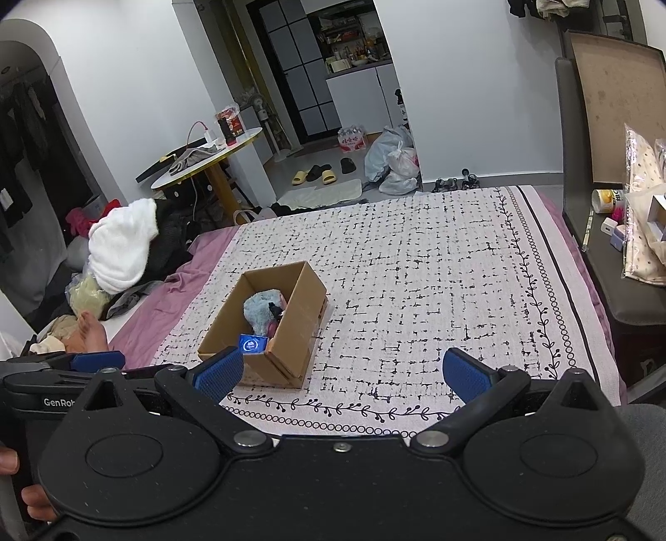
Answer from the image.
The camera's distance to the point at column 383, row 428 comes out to 0.37m.
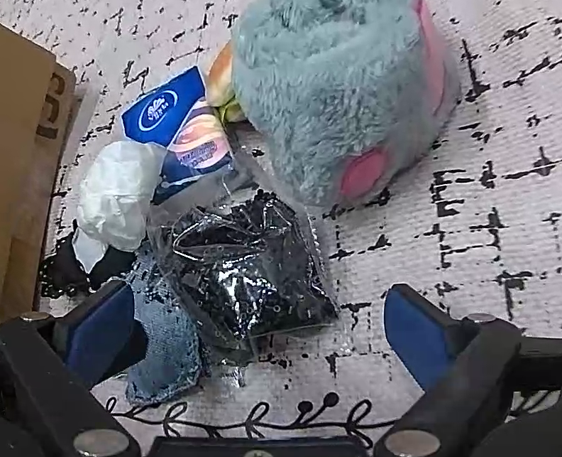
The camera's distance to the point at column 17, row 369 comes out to 0.07m.
